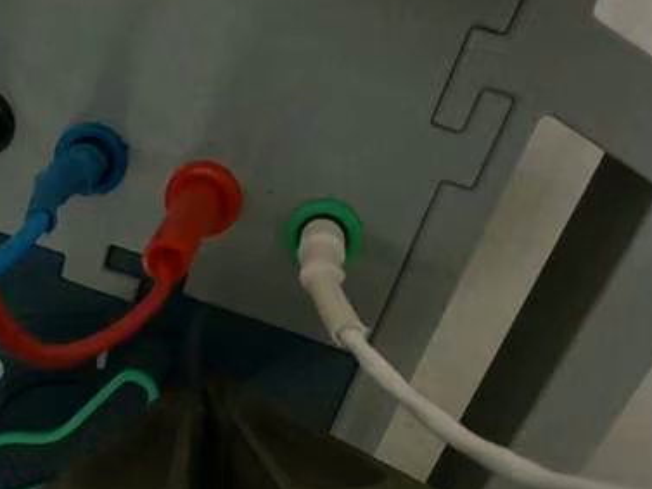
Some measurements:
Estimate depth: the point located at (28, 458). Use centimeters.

13.6 cm.

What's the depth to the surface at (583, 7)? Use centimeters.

12.2 cm.

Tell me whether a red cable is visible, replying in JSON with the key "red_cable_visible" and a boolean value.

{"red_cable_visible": true}

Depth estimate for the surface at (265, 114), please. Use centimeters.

12.9 cm.

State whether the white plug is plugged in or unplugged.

The white plug is plugged into a socket.

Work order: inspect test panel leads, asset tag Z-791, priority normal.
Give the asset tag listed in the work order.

Z-791

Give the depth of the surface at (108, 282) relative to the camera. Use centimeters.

14.1 cm.

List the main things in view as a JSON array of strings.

["blue plug and cable", "red plug and cable", "white plug and cable", "green socket ring", "green cable", "grey panel"]

